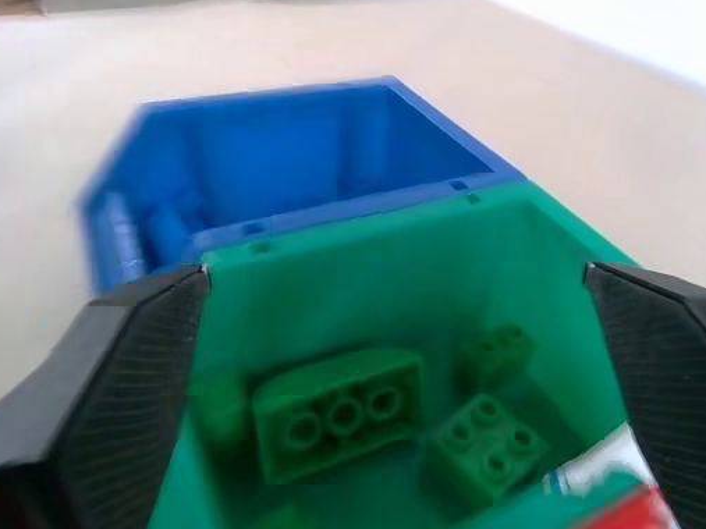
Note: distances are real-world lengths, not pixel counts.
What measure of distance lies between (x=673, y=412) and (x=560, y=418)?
0.153m

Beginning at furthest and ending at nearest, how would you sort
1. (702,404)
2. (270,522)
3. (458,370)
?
(458,370)
(270,522)
(702,404)

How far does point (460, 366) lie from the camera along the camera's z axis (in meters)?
0.232

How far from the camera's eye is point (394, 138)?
31.3 centimetres

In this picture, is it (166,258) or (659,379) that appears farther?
(166,258)

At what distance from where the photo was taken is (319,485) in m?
0.200

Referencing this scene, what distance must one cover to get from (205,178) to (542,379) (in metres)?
0.190

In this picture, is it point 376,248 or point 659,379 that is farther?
point 376,248

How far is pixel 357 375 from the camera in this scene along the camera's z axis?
195mm

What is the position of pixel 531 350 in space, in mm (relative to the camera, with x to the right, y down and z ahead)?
(74, 36, 228)

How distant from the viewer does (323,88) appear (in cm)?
29.3

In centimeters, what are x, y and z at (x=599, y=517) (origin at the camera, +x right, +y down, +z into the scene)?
(5.8, 5.9, 12.9)

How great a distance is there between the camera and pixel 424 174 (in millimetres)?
293

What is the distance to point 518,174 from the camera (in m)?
0.233

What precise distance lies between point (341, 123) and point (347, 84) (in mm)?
21

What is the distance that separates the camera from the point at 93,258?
236 mm

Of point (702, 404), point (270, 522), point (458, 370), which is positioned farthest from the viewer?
point (458, 370)

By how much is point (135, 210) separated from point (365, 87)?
5.40 inches

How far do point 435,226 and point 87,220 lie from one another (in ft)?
0.529

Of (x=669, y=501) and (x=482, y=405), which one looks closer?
(x=669, y=501)

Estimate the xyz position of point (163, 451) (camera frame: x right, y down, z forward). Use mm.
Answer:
(-26, 26, 79)

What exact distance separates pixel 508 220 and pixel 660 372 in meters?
0.151

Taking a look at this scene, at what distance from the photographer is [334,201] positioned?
1.079 ft
